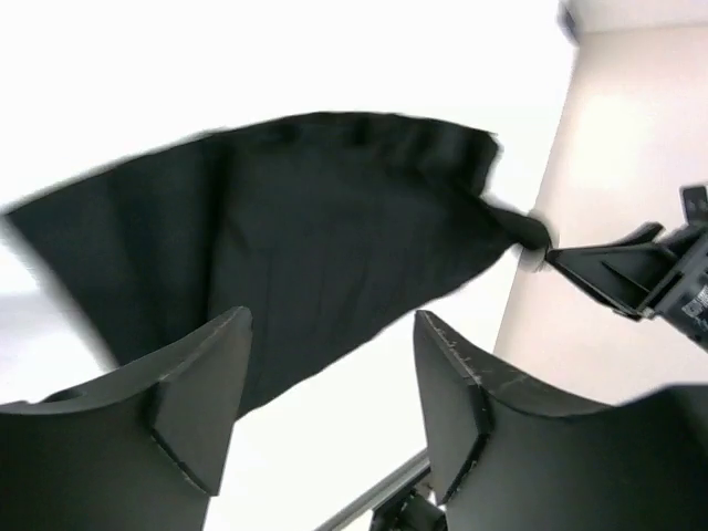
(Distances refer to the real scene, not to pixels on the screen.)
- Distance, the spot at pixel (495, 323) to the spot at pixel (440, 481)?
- Approx. 72.1 cm.
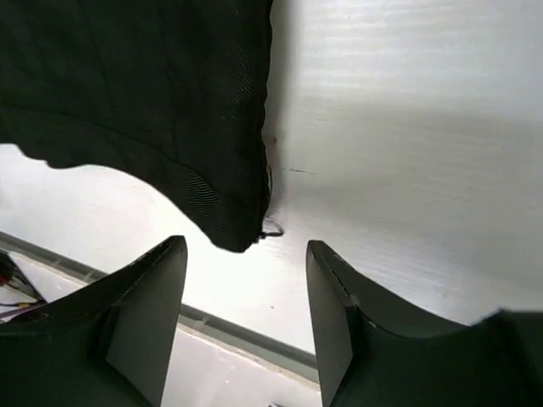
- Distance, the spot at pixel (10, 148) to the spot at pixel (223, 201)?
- Approx. 20.4 cm.
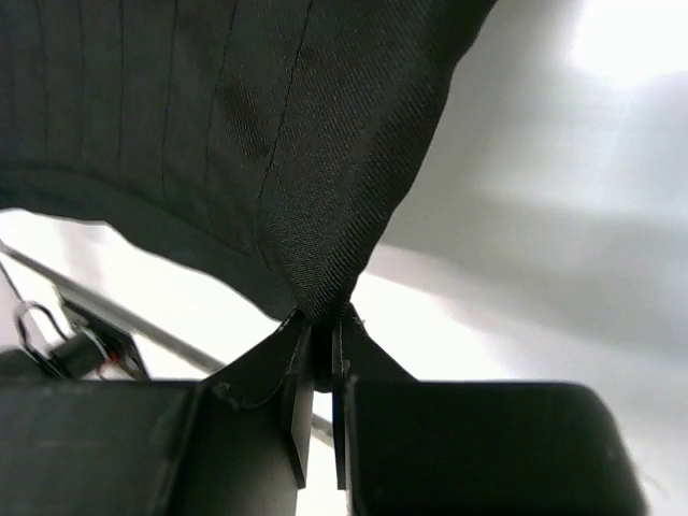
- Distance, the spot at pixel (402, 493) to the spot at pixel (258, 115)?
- Approx. 16.0 cm.
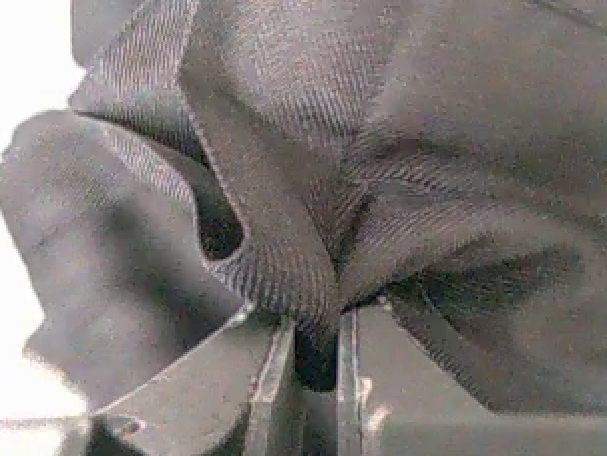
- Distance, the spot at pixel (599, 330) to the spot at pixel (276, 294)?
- Approx. 7.9 cm.
